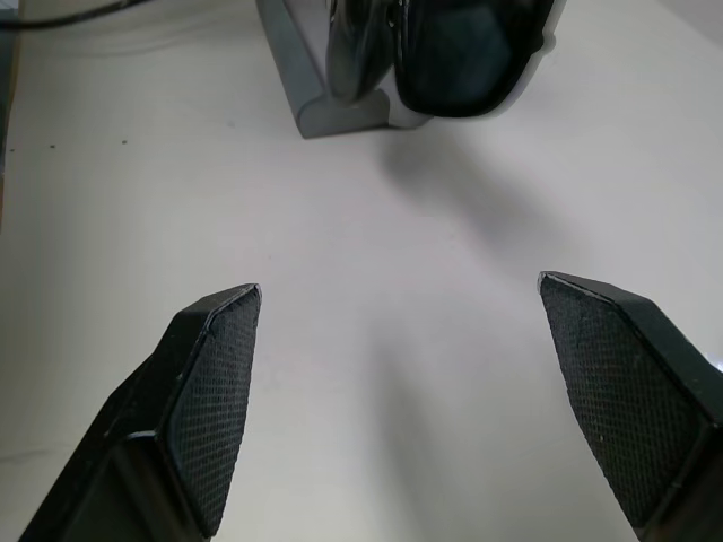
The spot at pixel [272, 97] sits 29.0cm from the camera.
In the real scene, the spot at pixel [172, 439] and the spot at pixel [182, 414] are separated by 0.4cm, point to point.
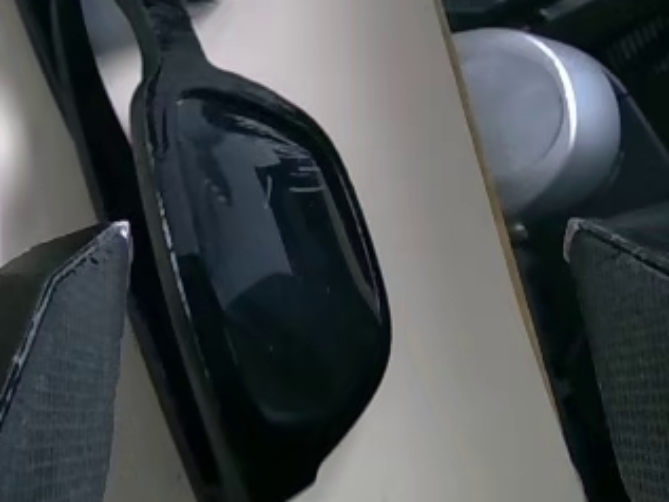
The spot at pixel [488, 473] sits 15.4cm from the camera.
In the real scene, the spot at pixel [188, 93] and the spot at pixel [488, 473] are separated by 8.6cm, point to point.
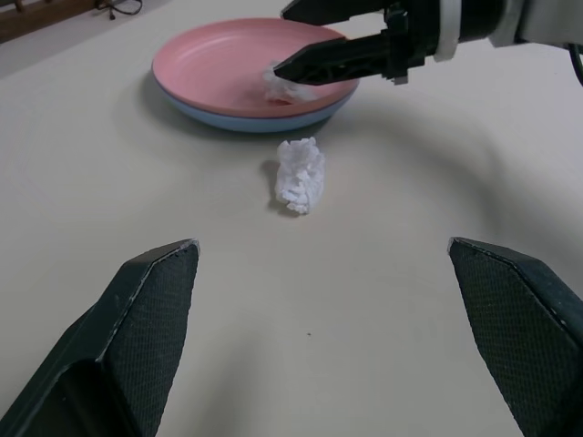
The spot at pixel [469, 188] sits 26.8cm from the camera.
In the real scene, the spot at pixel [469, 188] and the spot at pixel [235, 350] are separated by 20.6cm, point to point.
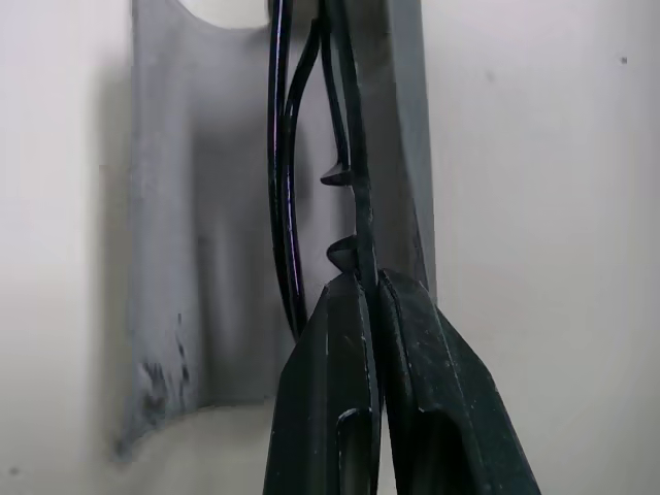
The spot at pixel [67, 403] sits 14.0cm from the camera.
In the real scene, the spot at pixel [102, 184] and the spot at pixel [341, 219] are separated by 8.8cm, point to point.
